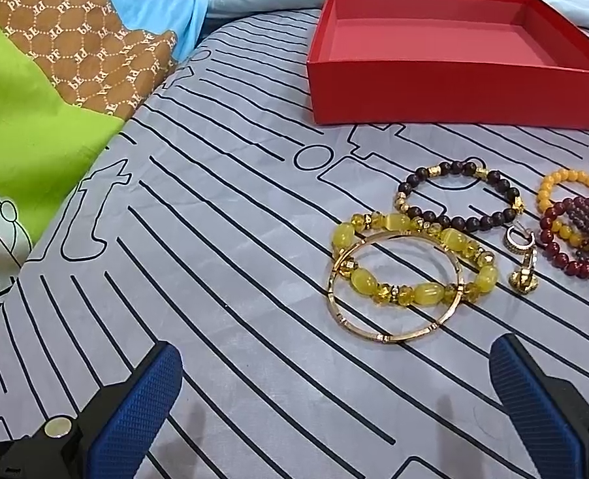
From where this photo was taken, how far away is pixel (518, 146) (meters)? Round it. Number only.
0.24
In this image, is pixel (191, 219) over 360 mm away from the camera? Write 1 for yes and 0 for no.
0
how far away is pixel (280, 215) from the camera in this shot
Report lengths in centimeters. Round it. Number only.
23
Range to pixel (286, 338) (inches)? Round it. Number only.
7
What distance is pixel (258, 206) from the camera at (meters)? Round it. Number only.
0.23
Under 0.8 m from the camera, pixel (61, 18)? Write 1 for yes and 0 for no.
1
